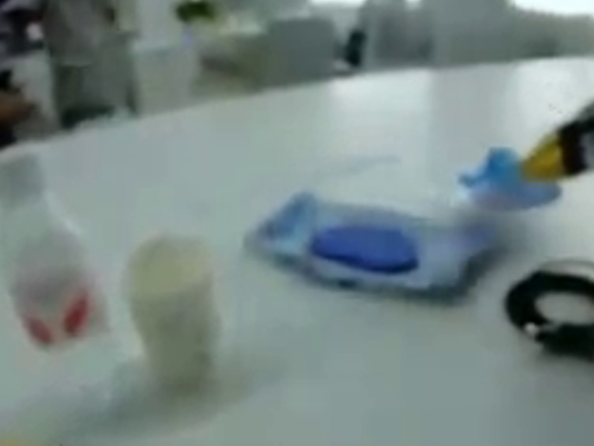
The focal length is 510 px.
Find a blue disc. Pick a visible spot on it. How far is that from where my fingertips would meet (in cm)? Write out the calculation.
Where the fingertips would meet: pixel (335, 441), depth ~ 12.4 cm
Blue disc: pixel (364, 247), depth ~ 46.3 cm
Forward = object depth - fingertip depth = 46.3 - 12.4 = 33.9 cm
Right of the fingertips ~ 2.0 cm
Down from the fingertips ~ -5.0 cm
Distance = sqrt(forward**2 + right**2 + down**2) = sqrt(33.9**2 + 2.0**2 + (-5.0)**2) = 34.3 cm
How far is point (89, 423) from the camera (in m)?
0.288
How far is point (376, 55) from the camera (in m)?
2.422
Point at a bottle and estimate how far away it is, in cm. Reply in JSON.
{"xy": [48, 271], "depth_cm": 24.9}
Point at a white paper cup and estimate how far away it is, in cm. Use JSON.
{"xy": [169, 271], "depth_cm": 30.7}
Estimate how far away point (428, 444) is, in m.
0.278
